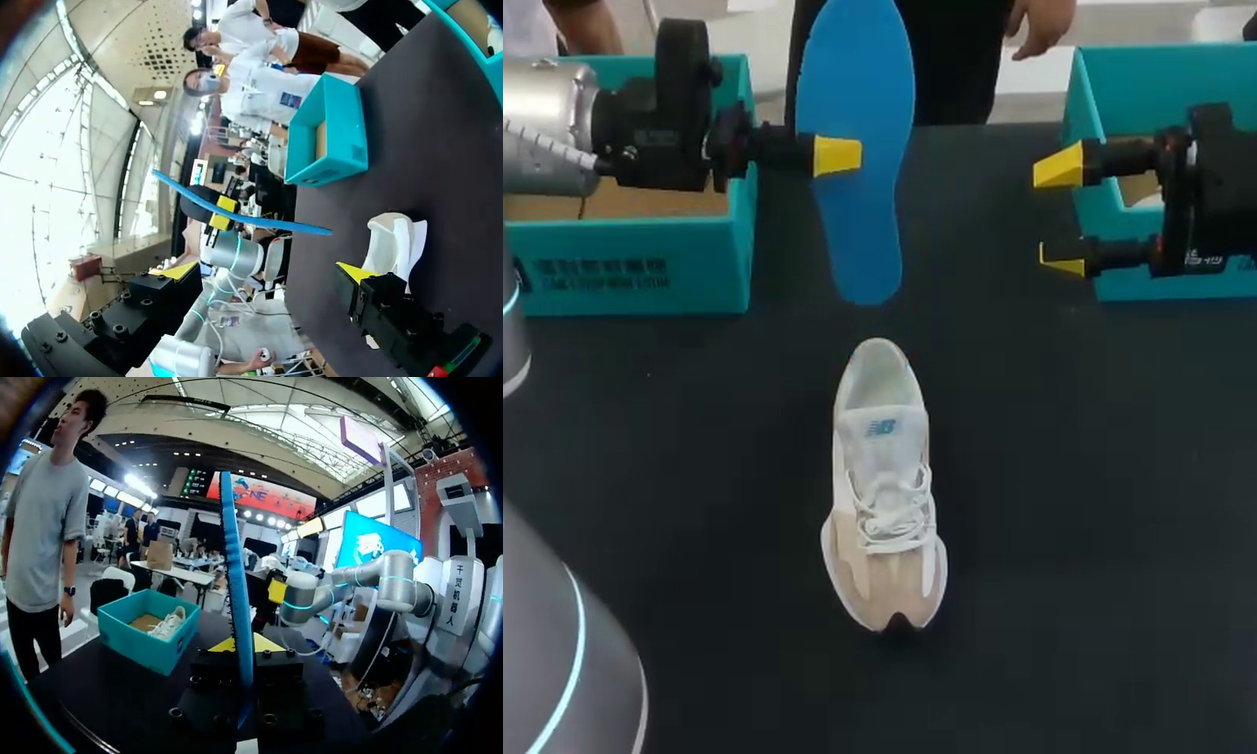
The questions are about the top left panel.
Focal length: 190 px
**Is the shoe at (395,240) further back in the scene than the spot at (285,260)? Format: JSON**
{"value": false}

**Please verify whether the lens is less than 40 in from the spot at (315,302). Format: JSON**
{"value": true}

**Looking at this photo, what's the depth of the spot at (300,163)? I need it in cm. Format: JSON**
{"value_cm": 79.1}

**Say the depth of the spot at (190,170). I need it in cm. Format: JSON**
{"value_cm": 737.5}

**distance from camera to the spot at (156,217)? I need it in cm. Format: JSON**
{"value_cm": 682.7}

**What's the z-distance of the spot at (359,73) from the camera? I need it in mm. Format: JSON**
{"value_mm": 1144}

